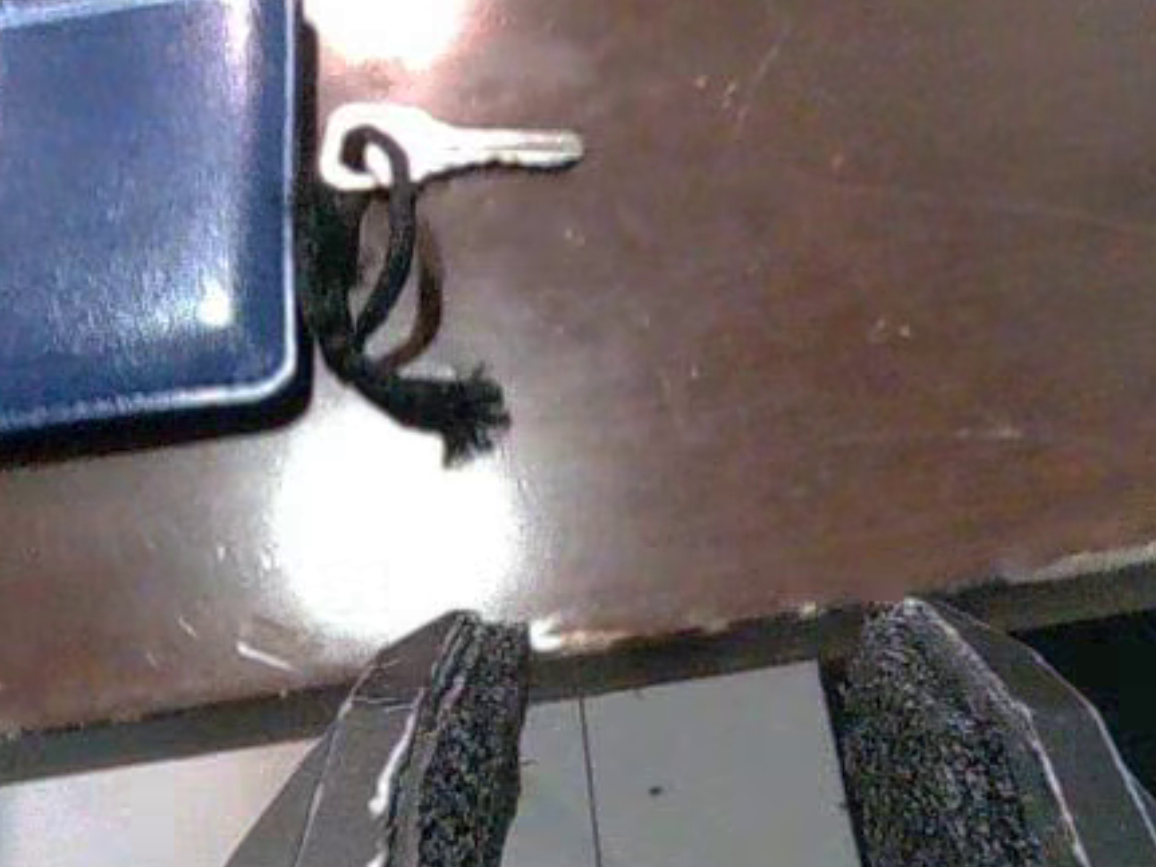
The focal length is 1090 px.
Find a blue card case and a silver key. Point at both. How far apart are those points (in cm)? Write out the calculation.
Blue card case: at (97, 261), depth ~ 18.2 cm
Silver key: at (438, 151), depth ~ 20.0 cm
Difference across the image ~ 6.0 cm
Depth difference = 20.0 - 18.2 = 1.8 cm
Distance = sqrt(difference across the image**2 + depth difference**2) = sqrt(6.0**2 + 1.8**2) = 6.3 cm
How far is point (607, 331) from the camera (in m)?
0.181
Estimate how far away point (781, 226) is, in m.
0.189
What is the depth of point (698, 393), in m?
0.175
